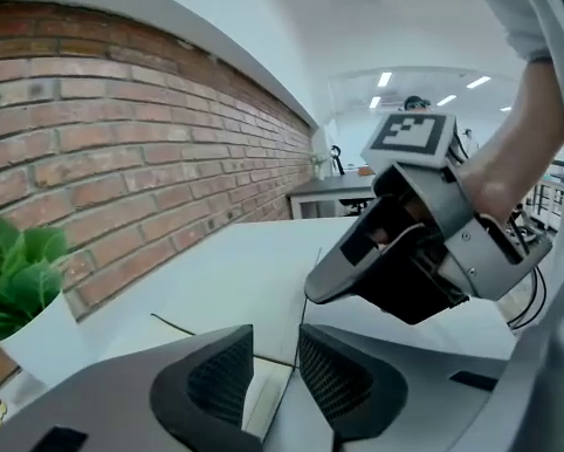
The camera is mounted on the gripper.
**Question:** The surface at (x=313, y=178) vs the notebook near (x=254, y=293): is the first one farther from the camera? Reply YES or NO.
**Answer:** YES.

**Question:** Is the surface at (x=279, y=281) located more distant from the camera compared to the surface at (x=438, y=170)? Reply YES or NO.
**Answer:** YES.

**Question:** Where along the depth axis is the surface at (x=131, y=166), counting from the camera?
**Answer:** ~32.8 centimeters.

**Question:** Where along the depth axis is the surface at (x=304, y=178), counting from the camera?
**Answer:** ~186.9 centimeters.

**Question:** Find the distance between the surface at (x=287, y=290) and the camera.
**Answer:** ~23.8 centimeters.

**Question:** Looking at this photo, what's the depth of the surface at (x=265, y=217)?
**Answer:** ~95.5 centimeters.

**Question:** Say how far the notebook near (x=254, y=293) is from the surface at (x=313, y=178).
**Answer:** ~211.0 centimeters.

